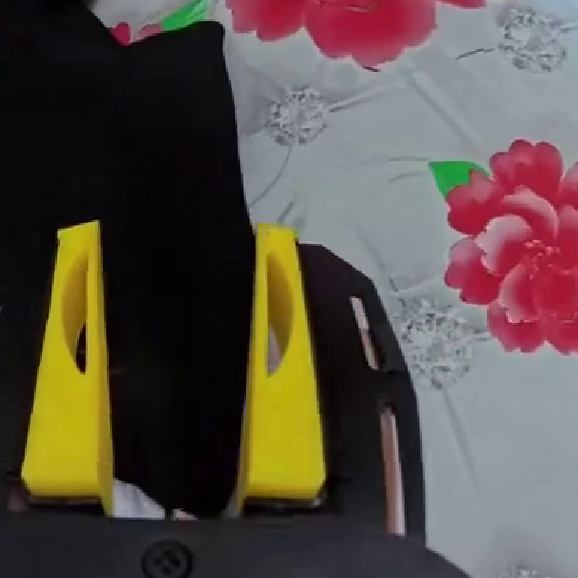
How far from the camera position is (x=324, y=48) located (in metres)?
0.198

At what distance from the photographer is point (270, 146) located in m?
0.204

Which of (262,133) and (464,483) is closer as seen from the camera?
(464,483)

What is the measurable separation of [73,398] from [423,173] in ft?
0.534

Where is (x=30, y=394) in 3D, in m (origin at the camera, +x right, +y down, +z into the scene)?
(-0.045, 0.021, 0.064)

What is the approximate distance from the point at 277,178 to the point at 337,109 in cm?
4.4

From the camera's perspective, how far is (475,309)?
0.167 metres

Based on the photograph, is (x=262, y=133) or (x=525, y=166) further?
(x=262, y=133)

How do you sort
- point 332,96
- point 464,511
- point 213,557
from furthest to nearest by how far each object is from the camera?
point 332,96
point 464,511
point 213,557

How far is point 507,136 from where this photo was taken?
0.545 feet

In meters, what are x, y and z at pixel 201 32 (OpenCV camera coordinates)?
(-0.045, -0.155, 0.218)

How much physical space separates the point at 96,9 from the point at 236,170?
0.217m

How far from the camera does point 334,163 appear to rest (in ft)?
0.629

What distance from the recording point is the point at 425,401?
170 millimetres

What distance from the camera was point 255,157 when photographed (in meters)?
0.206

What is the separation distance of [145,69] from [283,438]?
226 mm

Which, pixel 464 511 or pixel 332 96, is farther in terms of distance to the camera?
pixel 332 96

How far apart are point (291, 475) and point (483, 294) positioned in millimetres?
130

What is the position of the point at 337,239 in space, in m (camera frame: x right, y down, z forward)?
(0.022, -0.022, 0.188)

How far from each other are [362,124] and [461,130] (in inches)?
1.77

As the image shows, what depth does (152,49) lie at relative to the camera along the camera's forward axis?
0.721 ft

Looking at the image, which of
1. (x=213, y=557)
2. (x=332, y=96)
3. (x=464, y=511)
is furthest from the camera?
(x=332, y=96)

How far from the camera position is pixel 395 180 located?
0.182 metres
